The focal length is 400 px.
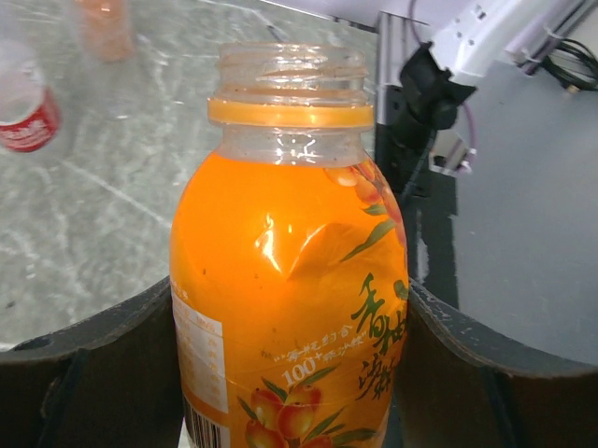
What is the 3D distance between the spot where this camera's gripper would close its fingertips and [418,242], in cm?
41.2

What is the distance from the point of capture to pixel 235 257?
9.1 centimetres

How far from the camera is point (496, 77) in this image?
0.727m

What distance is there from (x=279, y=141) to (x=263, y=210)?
0.059 feet

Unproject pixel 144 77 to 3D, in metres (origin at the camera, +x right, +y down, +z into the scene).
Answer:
(-0.213, -0.204, 0.564)

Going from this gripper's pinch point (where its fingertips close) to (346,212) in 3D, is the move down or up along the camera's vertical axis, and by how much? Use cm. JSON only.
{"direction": "up", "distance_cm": 2.1}

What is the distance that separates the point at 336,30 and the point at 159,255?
496 millimetres

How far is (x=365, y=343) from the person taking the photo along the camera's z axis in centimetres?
8.0

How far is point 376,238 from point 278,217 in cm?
2.5

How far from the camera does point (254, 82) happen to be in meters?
0.098

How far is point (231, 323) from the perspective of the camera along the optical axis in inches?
3.70

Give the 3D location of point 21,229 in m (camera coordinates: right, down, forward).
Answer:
(-0.296, 0.005, 0.438)

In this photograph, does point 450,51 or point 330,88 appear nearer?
point 330,88

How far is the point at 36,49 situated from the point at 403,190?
1.734 feet

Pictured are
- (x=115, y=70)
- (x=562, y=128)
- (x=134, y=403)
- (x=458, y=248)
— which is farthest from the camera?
(x=562, y=128)

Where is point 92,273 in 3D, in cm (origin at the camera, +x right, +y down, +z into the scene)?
(-21.8, 5.2, 43.3)

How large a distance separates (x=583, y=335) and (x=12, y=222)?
2.326 ft

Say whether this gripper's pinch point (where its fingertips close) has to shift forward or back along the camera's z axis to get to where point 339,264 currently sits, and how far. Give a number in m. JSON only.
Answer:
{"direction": "back", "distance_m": 0.056}

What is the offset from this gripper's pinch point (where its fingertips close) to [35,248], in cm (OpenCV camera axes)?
(-27.7, 0.8, 28.3)

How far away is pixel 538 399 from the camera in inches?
1.24

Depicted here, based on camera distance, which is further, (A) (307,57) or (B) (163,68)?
(B) (163,68)

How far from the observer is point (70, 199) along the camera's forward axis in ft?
1.523

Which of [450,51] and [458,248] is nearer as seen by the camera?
[450,51]

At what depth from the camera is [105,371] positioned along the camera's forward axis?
0.034 meters

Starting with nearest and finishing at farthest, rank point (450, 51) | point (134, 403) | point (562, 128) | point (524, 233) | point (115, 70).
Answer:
point (134, 403), point (450, 51), point (115, 70), point (524, 233), point (562, 128)

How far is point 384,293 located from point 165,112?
514 millimetres

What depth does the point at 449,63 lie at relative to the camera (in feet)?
1.483
